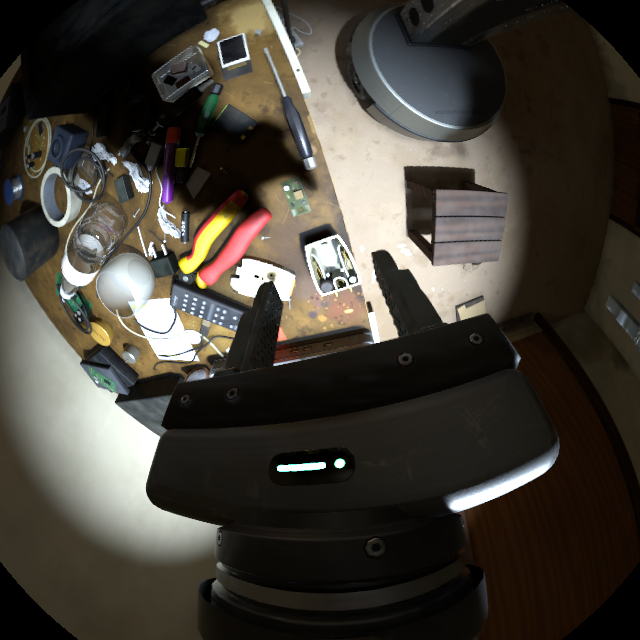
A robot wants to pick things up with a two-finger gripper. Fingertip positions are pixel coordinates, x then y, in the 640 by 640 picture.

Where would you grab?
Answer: [[87, 314], [116, 344]]

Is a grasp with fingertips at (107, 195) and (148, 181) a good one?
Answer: No

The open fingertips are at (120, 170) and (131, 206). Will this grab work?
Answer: Yes

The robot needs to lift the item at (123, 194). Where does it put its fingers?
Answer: [[120, 161], [133, 215]]

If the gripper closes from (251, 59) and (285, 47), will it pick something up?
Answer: No

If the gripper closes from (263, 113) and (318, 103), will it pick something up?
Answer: Yes

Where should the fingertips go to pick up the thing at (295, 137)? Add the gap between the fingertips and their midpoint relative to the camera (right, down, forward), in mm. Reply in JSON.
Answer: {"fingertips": [[272, 111], [306, 100]], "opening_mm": 35, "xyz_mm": [-30, -205, 165]}

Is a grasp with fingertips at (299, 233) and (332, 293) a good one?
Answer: Yes

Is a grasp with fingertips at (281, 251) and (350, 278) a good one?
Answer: No

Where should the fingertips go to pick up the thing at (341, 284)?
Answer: [[302, 269], [360, 249]]

